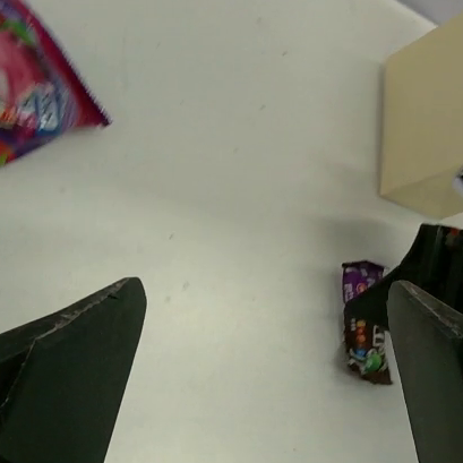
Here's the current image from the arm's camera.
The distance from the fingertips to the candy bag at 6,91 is 0.273 metres.
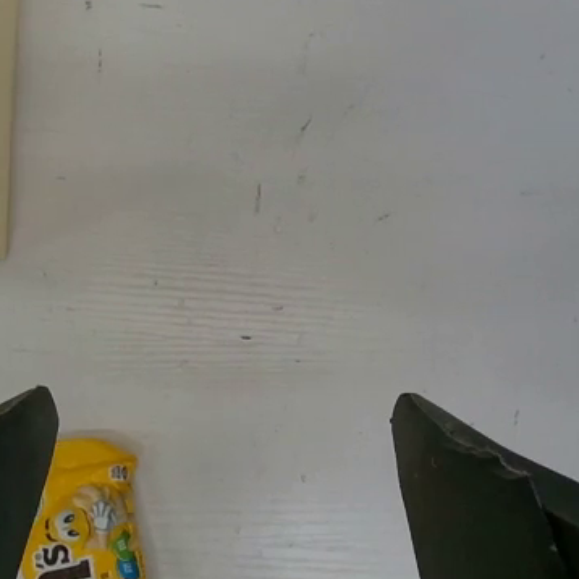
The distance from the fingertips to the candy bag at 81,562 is 0.173 metres.
